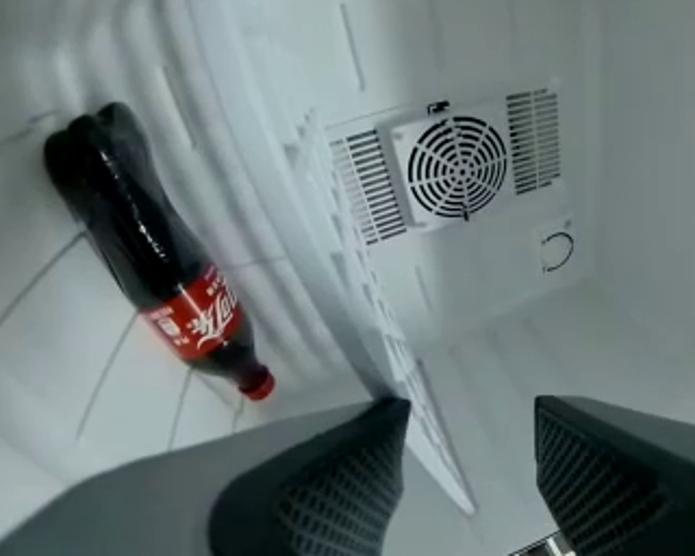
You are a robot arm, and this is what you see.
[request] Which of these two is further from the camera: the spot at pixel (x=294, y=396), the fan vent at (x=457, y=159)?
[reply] Looks like the spot at pixel (x=294, y=396).
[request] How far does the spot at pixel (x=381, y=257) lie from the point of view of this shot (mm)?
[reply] Estimated at 279 mm.
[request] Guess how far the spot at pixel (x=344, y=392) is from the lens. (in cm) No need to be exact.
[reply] Around 33 cm.
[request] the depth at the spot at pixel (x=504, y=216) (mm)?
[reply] About 259 mm.
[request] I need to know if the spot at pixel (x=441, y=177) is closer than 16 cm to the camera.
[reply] No.
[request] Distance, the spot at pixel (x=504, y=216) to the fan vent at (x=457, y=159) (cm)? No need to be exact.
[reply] 7 cm or so.
